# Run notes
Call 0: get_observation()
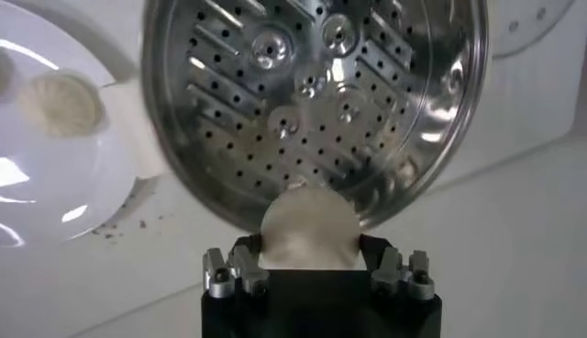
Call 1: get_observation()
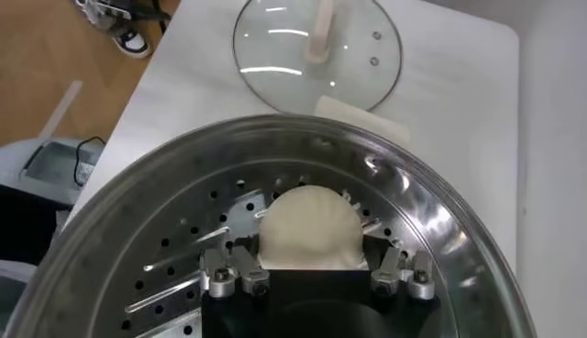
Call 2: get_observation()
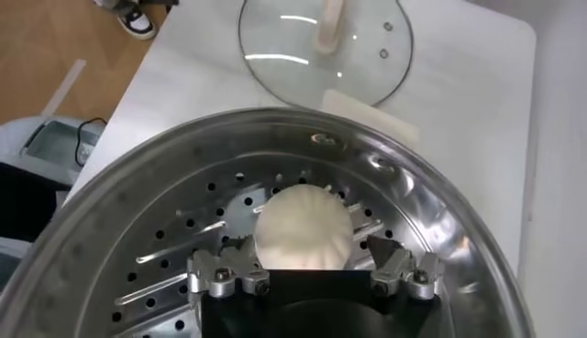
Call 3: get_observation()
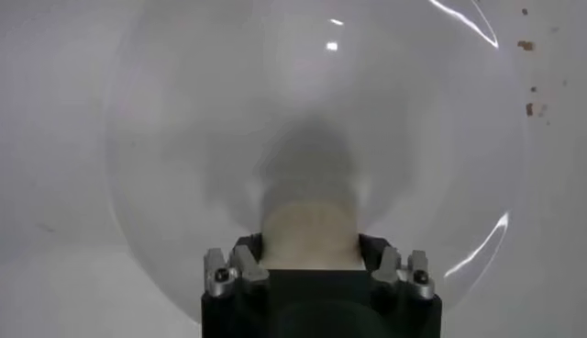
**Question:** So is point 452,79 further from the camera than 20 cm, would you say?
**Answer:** yes

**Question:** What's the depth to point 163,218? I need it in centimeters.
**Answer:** 23.0 cm

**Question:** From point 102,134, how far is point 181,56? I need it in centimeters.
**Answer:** 8.4 cm

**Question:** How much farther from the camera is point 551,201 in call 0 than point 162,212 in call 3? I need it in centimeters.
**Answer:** 29.1 cm

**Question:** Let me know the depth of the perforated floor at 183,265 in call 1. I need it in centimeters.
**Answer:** 25.0 cm

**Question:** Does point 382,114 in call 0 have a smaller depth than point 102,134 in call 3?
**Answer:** no

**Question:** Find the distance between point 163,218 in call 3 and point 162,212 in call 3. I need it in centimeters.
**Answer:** 0.4 cm

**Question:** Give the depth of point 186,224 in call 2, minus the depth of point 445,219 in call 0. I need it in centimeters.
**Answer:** -32.1 cm

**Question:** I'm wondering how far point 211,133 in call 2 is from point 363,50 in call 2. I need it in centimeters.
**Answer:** 36.4 cm

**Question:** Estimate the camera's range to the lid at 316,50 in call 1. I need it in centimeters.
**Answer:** 44.5 cm

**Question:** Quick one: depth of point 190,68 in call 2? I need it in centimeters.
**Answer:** 44.7 cm

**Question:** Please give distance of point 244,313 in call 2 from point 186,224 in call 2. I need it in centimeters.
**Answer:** 13.5 cm

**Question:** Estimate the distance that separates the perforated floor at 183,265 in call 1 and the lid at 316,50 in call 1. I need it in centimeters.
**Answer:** 34.3 cm

